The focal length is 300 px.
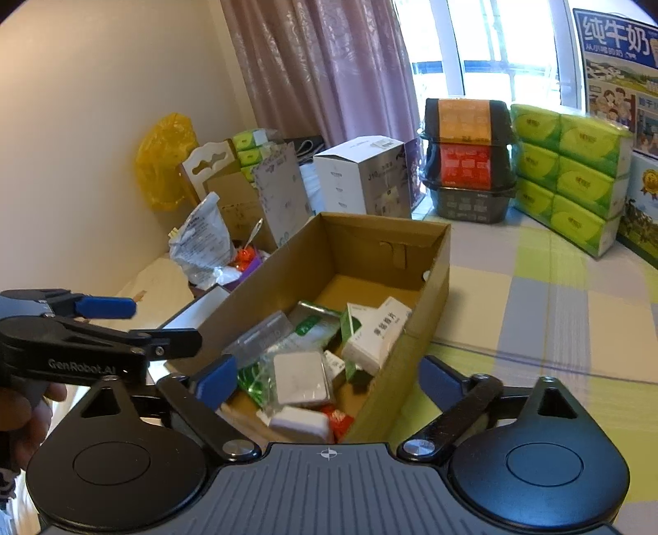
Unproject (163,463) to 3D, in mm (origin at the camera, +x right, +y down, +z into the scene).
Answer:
(-32, 35, 47)

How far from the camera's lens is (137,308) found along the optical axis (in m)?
1.180

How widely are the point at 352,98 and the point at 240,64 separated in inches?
30.65

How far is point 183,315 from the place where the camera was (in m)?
0.883

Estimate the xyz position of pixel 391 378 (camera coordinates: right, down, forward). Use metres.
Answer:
(0.057, 0.084, 0.261)

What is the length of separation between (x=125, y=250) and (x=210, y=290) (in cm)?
80.9

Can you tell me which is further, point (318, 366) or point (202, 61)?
point (202, 61)

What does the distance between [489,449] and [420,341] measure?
0.290 metres

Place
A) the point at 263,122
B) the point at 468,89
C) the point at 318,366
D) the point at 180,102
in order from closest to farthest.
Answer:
the point at 318,366
the point at 468,89
the point at 180,102
the point at 263,122

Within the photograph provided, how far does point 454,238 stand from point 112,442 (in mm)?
624

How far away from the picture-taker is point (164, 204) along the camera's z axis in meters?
1.340

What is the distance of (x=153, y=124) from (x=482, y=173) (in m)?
1.606

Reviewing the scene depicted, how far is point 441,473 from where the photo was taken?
49 millimetres

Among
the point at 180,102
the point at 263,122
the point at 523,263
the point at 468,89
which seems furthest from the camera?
the point at 263,122

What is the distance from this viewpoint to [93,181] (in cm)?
110.0

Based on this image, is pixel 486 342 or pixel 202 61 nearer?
pixel 486 342

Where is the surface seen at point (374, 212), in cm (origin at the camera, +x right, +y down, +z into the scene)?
(8.9, -13.6, 56.9)

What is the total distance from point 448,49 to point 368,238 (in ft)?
4.744

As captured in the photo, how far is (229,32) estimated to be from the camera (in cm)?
136.6

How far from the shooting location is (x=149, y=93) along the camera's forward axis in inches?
47.82

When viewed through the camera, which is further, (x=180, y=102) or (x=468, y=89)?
(x=180, y=102)

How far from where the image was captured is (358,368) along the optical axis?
33.5cm

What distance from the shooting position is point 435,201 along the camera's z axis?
63.2 centimetres
